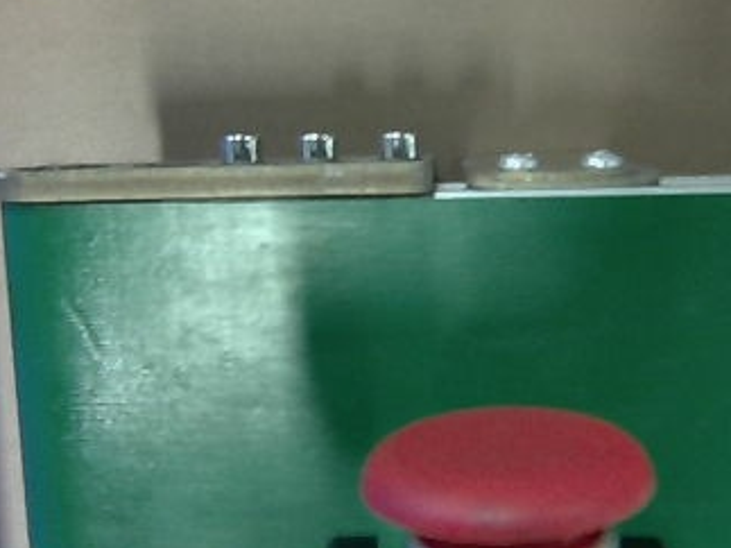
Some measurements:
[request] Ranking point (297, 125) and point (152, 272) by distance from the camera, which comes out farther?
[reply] Point (297, 125), by depth.
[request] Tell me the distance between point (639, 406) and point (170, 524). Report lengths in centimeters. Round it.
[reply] Straight line: 9 cm.
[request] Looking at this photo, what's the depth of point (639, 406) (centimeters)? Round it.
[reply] Depth: 19 cm.
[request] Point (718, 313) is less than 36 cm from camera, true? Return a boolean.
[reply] True
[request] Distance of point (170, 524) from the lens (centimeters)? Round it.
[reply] It's roughly 20 cm from the lens.
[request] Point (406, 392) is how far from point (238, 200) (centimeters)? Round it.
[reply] Close to 5 cm.
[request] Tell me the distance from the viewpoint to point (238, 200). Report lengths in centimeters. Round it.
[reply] 18 cm from the camera.
